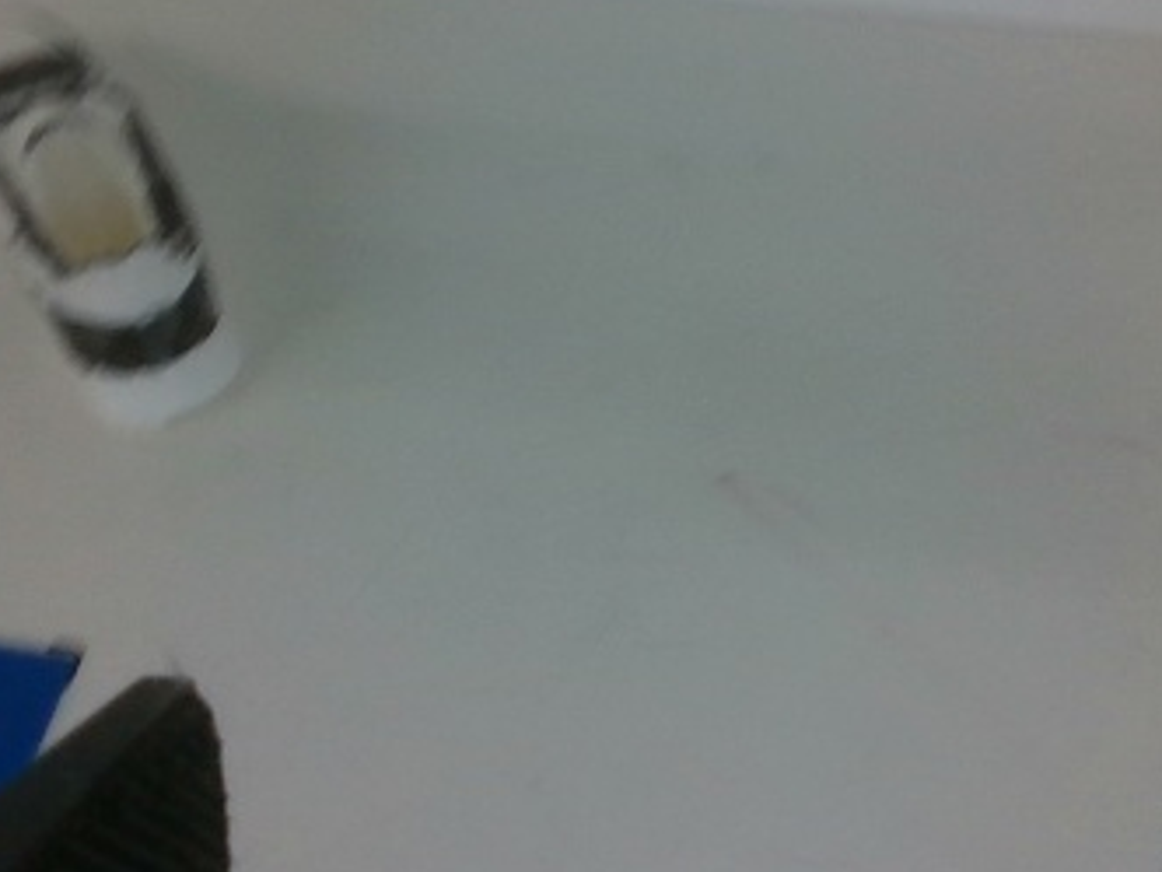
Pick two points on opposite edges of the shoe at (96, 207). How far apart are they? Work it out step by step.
True size ≈ 4.5 cm
Endpoints: (12, 249), (169, 171)
Size in the image = √((169 − 12)² + (249 − 171)²) = 175 px
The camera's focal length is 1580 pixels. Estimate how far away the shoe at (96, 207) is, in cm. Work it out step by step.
Depth = focal length × true size ÷ size in the image = 1580 × 4.5 ÷ 175 = 40.6 cm
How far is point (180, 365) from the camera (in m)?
0.45
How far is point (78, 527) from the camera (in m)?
0.43
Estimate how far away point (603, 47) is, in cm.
56.2
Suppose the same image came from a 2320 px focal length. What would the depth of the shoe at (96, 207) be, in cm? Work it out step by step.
Depth = focal length × true size ÷ size in the image = 2320 × 4.5 ÷ 175 = 59.7 cm
